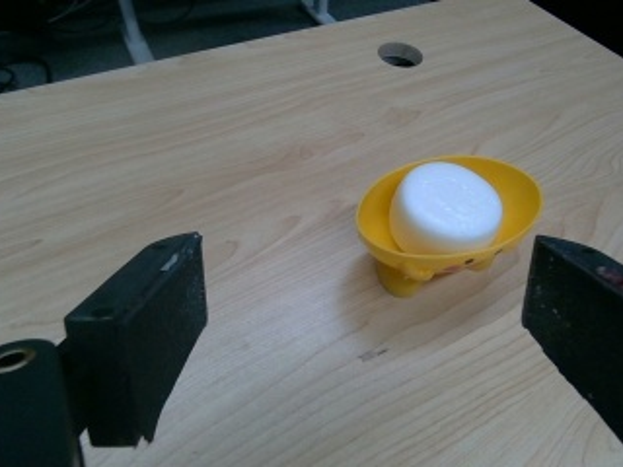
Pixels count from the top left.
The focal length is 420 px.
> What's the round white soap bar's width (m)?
0.064
